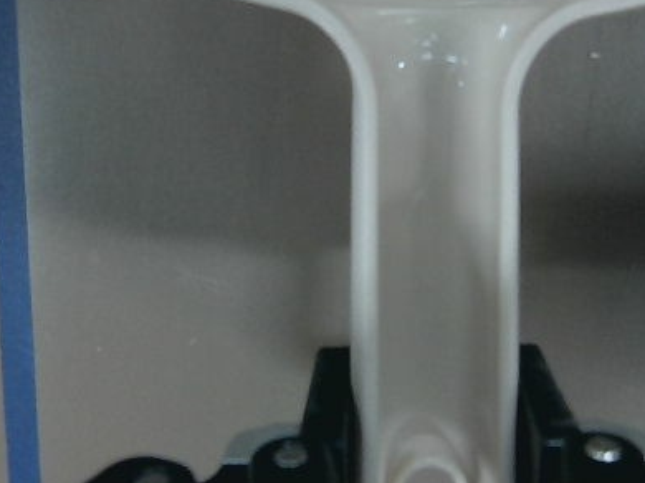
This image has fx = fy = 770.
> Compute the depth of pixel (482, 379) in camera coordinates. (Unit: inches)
About 5.8 in.
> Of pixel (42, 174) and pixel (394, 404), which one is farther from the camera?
Pixel (42, 174).
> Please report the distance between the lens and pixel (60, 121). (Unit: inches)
About 8.4 in.
